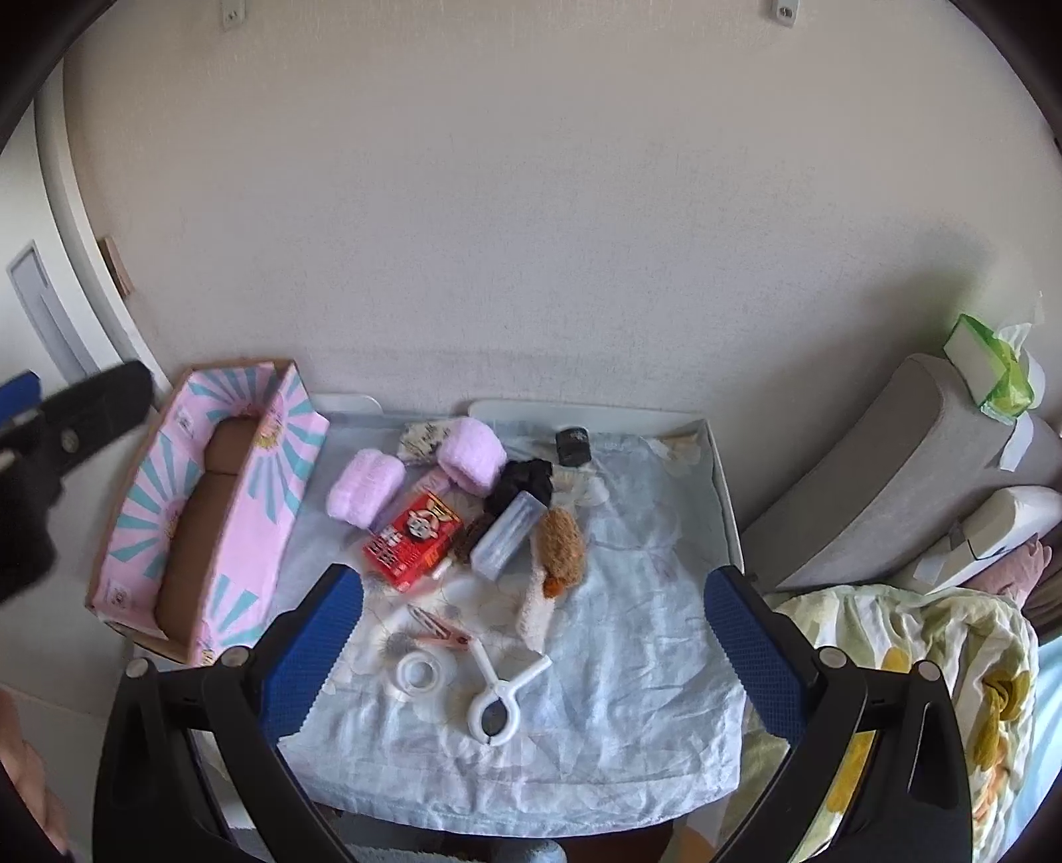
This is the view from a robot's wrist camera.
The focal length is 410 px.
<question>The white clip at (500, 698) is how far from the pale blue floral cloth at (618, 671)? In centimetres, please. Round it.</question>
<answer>10</answer>
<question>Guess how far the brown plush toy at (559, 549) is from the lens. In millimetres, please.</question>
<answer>303</answer>
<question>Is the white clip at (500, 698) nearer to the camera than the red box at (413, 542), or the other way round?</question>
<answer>white clip</answer>
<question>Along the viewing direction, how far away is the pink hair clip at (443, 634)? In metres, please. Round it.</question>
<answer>0.30</answer>
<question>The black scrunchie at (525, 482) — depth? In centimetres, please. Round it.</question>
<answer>36</answer>
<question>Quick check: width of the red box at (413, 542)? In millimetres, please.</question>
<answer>54</answer>
